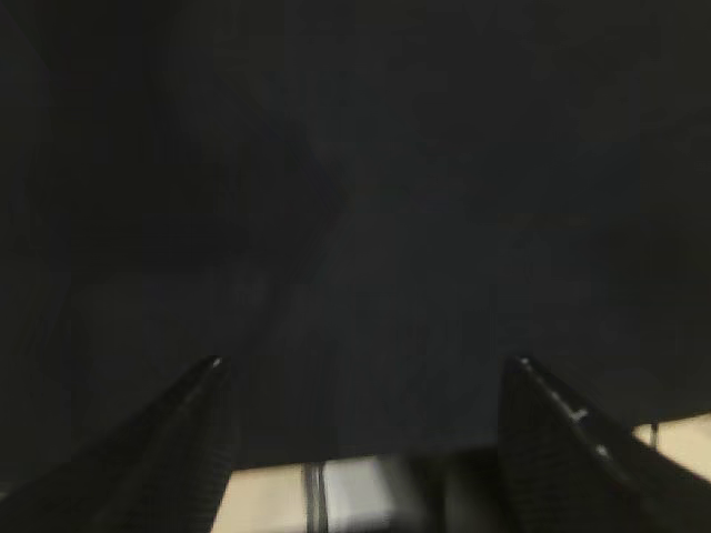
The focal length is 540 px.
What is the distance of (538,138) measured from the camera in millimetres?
243

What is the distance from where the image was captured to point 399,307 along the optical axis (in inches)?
9.58

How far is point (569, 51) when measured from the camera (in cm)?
24.0

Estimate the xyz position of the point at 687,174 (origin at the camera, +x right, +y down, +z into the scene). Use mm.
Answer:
(153, -34, 254)

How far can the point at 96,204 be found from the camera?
223mm

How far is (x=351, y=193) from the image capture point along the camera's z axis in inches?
9.29

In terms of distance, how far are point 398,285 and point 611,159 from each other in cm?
11.2

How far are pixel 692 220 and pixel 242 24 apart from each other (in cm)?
22.0

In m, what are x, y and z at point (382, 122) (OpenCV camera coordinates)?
(0.012, -0.054, 0.234)

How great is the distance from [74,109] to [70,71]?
0.048 feet

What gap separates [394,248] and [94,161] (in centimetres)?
12.9

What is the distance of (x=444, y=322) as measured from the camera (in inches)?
9.70

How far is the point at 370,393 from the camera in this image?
0.24 meters

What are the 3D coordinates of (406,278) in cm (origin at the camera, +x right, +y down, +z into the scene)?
(2.2, 1.3, 24.3)

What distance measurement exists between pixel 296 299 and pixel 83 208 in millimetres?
94

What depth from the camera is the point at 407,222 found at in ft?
0.79

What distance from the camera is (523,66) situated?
239 mm

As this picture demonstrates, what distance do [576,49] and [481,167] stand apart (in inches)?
2.56
